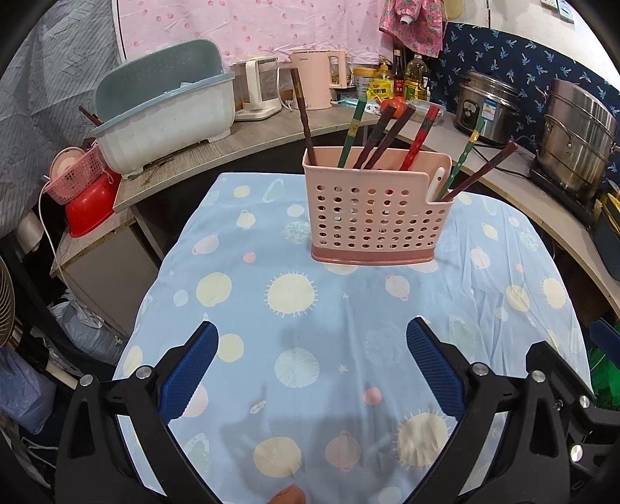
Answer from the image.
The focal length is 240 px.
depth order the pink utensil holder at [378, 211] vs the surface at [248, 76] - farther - the surface at [248, 76]
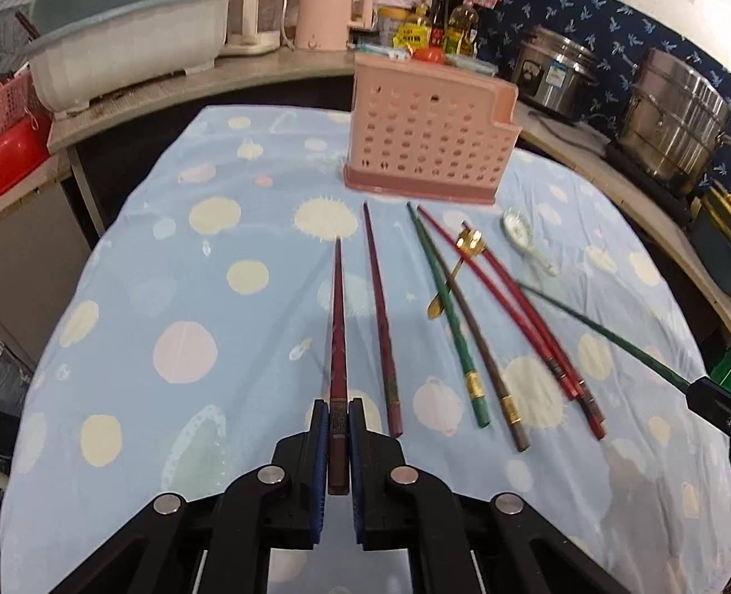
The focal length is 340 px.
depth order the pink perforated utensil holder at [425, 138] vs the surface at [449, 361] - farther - the pink perforated utensil holder at [425, 138]
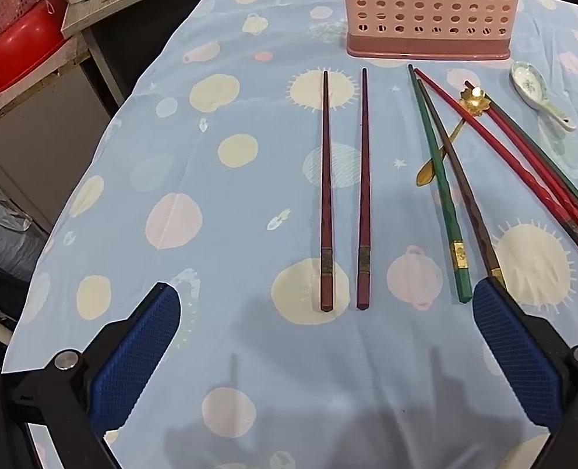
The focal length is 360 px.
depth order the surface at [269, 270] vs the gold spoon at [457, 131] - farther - the gold spoon at [457, 131]
